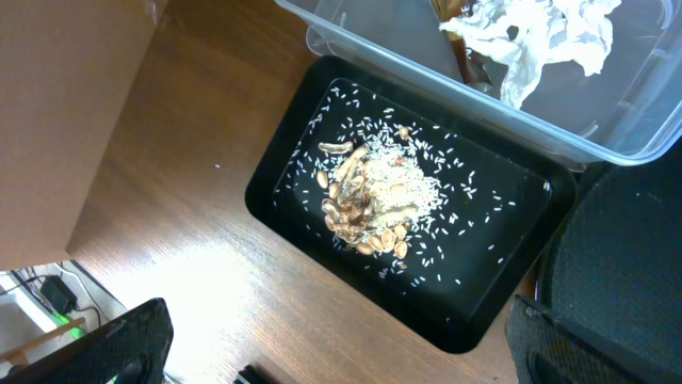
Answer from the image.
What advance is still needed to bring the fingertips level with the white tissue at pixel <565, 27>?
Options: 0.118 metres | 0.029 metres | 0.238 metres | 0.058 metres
0.238 metres

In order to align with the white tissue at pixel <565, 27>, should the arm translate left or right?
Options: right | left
right

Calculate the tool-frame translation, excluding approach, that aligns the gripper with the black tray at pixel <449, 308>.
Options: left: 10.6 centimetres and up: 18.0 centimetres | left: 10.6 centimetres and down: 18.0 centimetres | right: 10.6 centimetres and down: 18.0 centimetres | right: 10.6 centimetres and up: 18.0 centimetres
right: 10.6 centimetres and down: 18.0 centimetres

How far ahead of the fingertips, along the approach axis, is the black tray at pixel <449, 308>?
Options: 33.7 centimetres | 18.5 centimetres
18.5 centimetres

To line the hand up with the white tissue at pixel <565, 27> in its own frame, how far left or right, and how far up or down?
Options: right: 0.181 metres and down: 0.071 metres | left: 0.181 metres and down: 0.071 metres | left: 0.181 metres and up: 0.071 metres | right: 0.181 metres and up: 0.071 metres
right: 0.181 metres and up: 0.071 metres

